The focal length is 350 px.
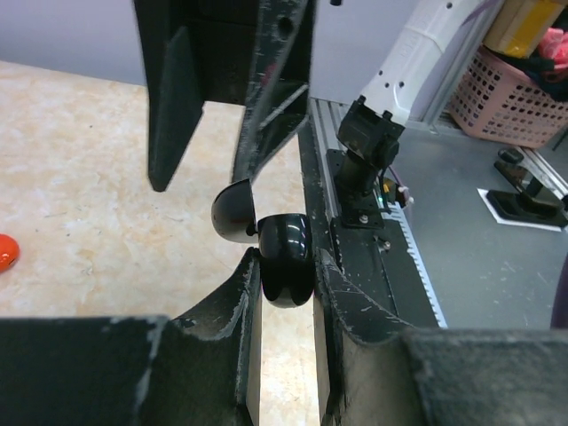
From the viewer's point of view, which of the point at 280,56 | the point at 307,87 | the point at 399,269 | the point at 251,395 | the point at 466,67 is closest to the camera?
the point at 251,395

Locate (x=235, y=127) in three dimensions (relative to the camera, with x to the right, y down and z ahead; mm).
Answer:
(-101, -165, 662)

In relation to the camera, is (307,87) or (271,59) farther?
(307,87)

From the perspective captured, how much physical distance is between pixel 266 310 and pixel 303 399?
103 mm

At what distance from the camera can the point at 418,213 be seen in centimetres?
59.2

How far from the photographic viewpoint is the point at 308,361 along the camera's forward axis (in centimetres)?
37.1

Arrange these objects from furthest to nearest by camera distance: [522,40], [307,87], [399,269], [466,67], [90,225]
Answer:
1. [466,67]
2. [522,40]
3. [399,269]
4. [90,225]
5. [307,87]

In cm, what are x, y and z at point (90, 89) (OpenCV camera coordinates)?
(-37.3, -23.5, 64.8)

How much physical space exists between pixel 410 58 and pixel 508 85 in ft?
1.45

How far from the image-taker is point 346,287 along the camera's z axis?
0.11 m

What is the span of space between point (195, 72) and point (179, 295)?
0.27 meters

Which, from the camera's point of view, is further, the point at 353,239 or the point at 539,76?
the point at 539,76

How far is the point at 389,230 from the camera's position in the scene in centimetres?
53.8

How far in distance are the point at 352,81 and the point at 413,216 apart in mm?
374

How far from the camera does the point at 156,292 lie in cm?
38.8

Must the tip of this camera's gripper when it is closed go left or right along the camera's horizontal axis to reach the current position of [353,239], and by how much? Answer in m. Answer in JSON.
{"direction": "right", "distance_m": 0.095}

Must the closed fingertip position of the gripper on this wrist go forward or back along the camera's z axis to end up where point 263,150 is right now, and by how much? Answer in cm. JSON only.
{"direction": "forward", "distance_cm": 3.0}

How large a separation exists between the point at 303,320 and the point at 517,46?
0.70 metres

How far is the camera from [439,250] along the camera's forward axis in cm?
53.5

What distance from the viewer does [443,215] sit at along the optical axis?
60.2 centimetres

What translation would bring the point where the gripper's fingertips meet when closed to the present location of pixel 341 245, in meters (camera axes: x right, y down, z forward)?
(0.075, 0.026, 0.349)

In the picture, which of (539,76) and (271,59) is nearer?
(271,59)

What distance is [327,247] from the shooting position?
506 mm

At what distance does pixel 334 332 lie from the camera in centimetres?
8.3

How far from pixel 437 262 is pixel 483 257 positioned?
0.09 m

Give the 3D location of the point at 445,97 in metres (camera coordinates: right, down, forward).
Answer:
(0.371, -0.274, 0.812)

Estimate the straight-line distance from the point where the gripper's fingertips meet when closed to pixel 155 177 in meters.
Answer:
0.07
